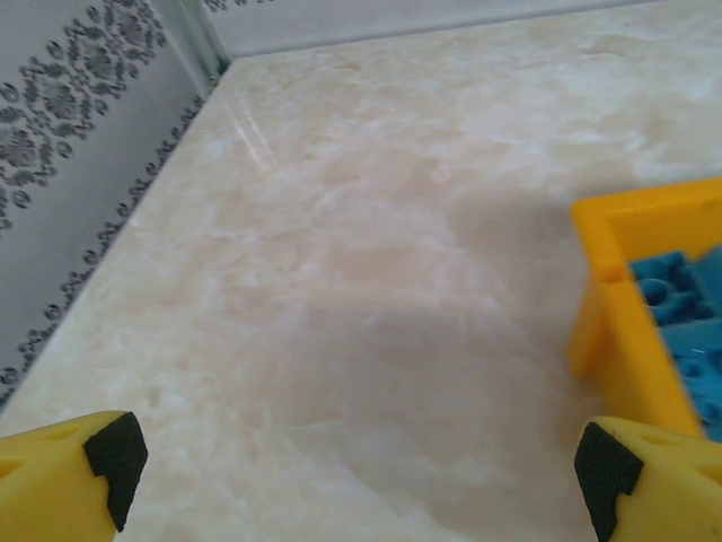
[request] Depth reading at the surface at (582, 32) (meters)? No need to be exact. Digits only.
[reply] 0.35
[request] How much distance lies between the surface at (667, 377) and the surface at (495, 510), point to point (meters)? No need to be exact. Digits only.
[reply] 0.10
[request] In this image, which is closer: the surface at (495, 510) or the surface at (124, 357)?
[reply] surface at (495, 510)
[request] How far do you reckon the surface at (124, 357) is from the surface at (574, 53) (meters)? No need to be exact. Digits only.
[reply] 0.39
